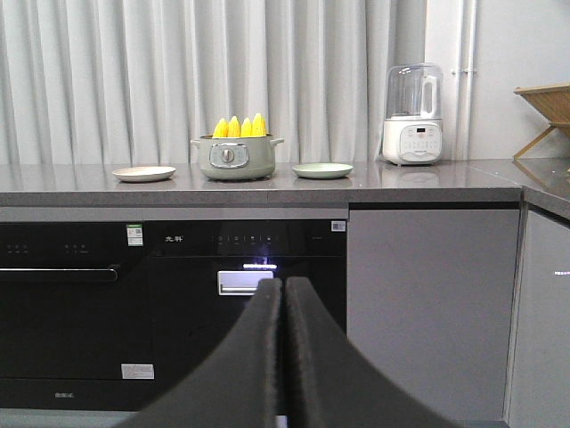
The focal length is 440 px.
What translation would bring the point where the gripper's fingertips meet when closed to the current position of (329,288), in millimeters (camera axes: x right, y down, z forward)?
(129, 224, 1156)

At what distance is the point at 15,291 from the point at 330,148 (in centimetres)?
119.7

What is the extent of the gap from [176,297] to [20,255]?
1.537ft

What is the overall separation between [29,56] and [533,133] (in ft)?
6.77

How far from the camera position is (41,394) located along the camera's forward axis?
1.41 metres

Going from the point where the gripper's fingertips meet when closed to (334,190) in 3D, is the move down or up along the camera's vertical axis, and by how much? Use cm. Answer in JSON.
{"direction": "up", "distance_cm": 5.6}

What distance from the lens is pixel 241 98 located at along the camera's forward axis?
1802 millimetres

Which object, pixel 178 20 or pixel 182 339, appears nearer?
pixel 182 339

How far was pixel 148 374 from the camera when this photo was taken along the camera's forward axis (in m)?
1.37

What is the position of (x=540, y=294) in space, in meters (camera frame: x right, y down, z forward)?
(0.633, 0.235, 1.116)

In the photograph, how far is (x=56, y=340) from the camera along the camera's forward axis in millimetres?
1358

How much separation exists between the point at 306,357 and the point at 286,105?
5.758 ft

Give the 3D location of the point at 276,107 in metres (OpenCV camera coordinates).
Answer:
(-0.035, -0.375, 1.800)

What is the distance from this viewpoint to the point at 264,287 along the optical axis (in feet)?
0.36

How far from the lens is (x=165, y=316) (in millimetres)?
1325

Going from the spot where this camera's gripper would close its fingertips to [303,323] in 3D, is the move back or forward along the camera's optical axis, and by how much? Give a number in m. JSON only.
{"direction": "back", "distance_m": 0.028}

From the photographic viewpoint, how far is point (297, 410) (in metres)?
0.08

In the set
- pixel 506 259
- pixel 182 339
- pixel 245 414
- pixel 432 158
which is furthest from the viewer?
pixel 432 158

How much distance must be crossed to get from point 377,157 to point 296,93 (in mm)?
415

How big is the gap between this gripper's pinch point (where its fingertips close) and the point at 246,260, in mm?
1167

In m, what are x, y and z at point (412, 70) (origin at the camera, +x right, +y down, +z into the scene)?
(0.455, -0.461, 1.595)

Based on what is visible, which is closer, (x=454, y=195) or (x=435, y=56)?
(x=454, y=195)

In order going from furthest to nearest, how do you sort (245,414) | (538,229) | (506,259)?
(506,259)
(538,229)
(245,414)

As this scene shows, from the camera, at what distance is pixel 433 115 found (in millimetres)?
1590

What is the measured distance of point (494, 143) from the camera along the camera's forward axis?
1.76 m

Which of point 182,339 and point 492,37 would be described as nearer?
point 182,339

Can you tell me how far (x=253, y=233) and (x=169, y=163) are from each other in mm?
748
